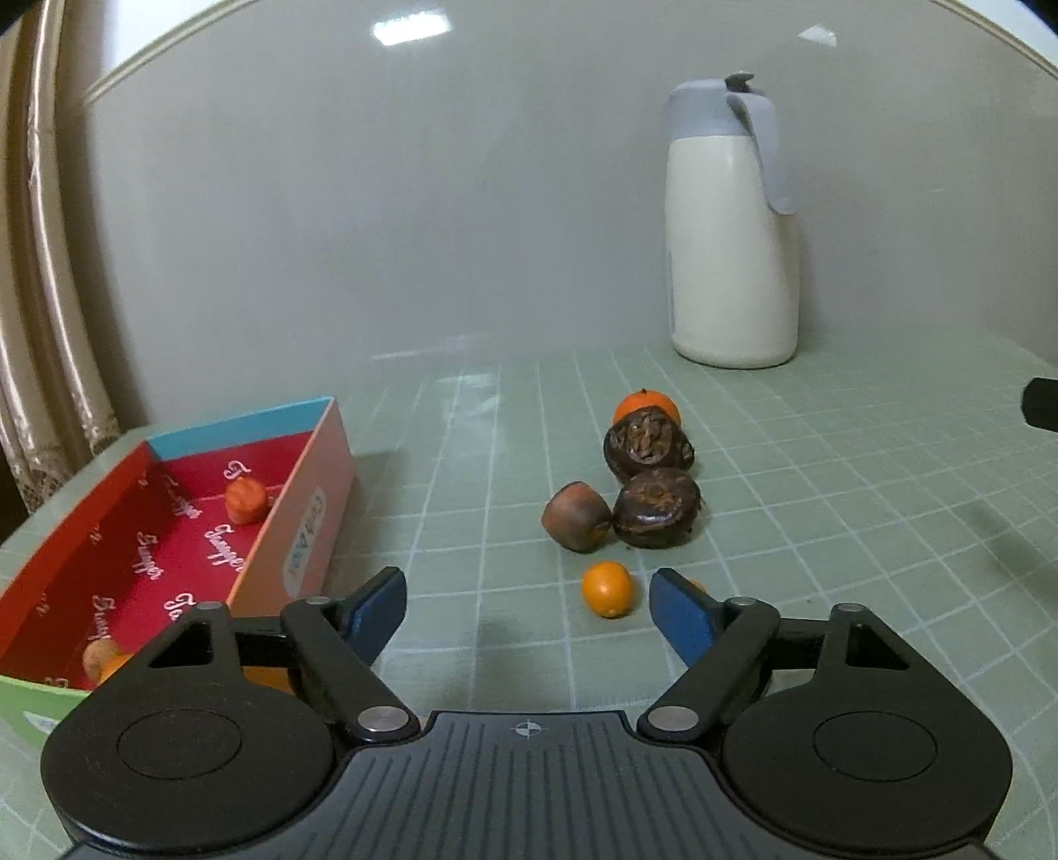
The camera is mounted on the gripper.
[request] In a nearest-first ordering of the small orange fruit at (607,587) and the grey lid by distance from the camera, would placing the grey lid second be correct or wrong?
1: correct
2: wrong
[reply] 1: correct
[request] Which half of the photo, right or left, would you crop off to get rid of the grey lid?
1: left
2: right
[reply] 2: right
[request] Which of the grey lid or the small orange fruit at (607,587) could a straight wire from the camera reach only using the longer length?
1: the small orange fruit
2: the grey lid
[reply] 2: the grey lid
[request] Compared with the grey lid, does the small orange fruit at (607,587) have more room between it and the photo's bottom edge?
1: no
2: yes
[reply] 1: no
